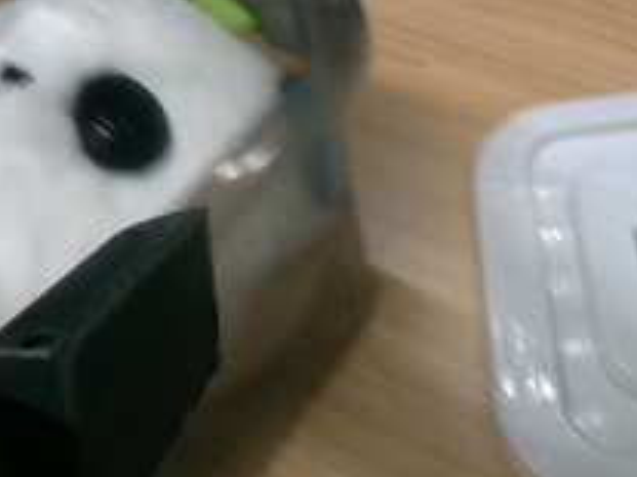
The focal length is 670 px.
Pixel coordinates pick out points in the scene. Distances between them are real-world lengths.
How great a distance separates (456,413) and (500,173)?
0.098m

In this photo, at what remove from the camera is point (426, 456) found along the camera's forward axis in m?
0.223

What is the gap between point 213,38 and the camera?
0.181m

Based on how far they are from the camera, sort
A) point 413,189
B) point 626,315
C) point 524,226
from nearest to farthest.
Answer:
point 626,315 → point 524,226 → point 413,189

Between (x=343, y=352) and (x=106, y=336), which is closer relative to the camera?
(x=106, y=336)

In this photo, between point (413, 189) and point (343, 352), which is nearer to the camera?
point (343, 352)

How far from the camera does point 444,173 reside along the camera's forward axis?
0.286 meters

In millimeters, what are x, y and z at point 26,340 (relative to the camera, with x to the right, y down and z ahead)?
(-26, 9, 66)

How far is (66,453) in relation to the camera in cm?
6.6

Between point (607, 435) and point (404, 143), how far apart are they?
152mm

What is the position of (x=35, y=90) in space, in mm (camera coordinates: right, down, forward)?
(-65, -35, 167)

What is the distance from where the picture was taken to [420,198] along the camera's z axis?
28.2 centimetres

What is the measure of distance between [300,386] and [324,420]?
16mm

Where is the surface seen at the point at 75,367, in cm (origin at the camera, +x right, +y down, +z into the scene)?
(-2.2, 1.2, 6.5)

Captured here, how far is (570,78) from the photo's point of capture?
0.298 meters

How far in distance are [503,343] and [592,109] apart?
0.375ft

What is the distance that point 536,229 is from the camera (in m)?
0.251

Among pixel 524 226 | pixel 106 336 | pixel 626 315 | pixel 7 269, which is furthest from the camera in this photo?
pixel 524 226

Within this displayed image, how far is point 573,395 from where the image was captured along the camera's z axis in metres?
0.219

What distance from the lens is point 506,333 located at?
0.755 ft

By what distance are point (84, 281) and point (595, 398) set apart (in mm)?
191

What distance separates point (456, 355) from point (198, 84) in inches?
5.18

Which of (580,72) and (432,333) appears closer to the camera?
(432,333)
